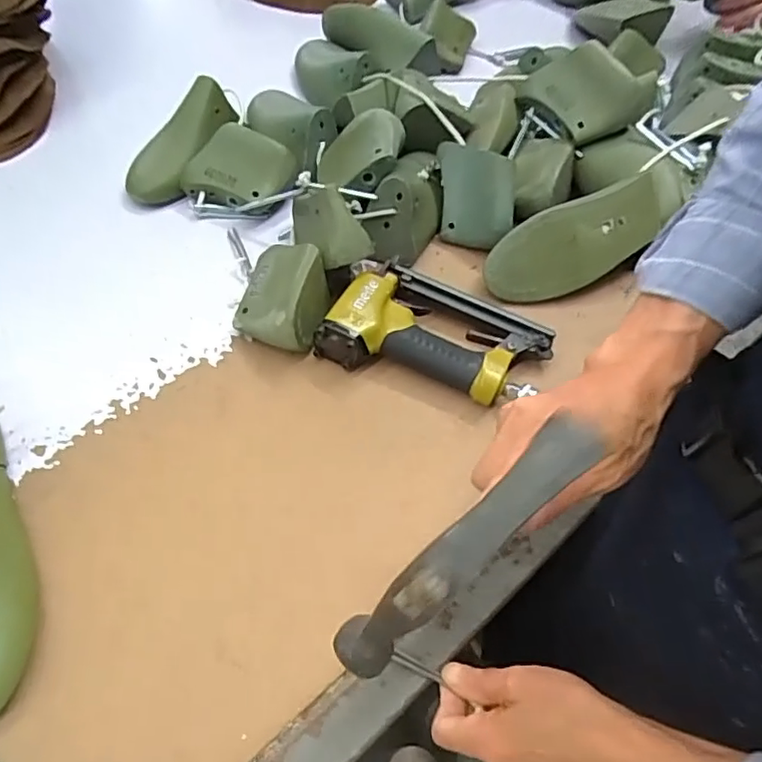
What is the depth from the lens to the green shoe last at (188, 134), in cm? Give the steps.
Opposite edges: (222, 89), (134, 204)
Actual size across the line of sight ≈ 16.8 cm
Size in the image = √((222 - 134)² + (204 - 89)²) = 145 px
Focal length ≈ 590 px
Distance = focal length × actual size / size in the image = 590 × 16.8 / 145 = 68.4 cm
